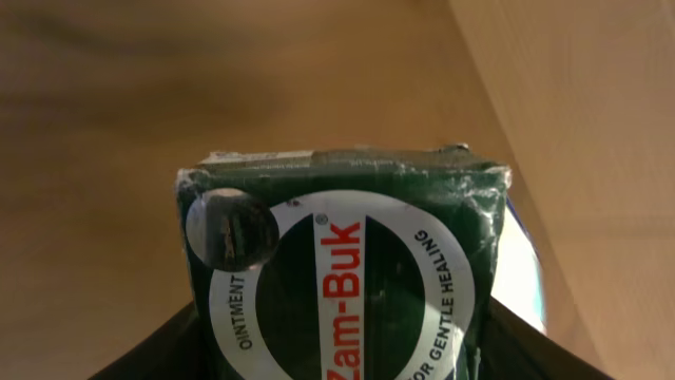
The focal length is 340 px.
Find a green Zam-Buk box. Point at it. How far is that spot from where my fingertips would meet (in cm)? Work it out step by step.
Where the fingertips would meet: pixel (333, 314), depth ≈ 9.5 cm
Green Zam-Buk box: pixel (341, 238), depth ≈ 6.6 cm
Forward = object depth - fingertip depth = 6.6 - 9.5 = -2.9 cm
Right of the fingertips ≈ 0.1 cm
Down from the fingertips ≈ -2.5 cm
Straight-line distance = sqrt(forward^2 + right^2 + down^2) = sqrt((-2.9)^2 + 0.1^2 + (-2.5)^2) = 3.8 cm
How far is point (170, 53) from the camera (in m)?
0.213
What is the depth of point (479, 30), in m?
0.390
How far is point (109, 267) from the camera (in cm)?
17.6
